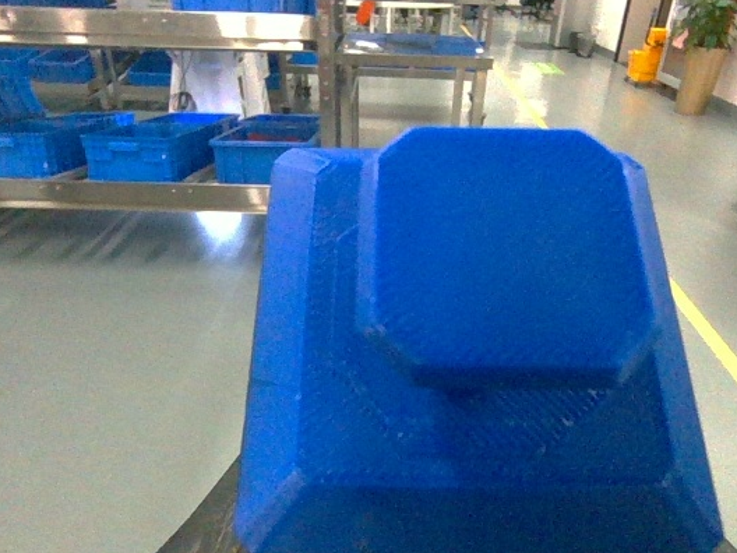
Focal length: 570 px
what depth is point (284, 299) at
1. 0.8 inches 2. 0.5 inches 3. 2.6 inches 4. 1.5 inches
3
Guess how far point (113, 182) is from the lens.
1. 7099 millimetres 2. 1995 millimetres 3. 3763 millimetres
2
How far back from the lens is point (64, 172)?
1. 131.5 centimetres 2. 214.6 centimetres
2
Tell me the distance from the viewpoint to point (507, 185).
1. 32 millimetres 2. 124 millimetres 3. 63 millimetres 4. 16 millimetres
3
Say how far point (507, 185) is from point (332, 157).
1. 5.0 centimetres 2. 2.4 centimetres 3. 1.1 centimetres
2
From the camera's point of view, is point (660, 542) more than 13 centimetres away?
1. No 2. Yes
1
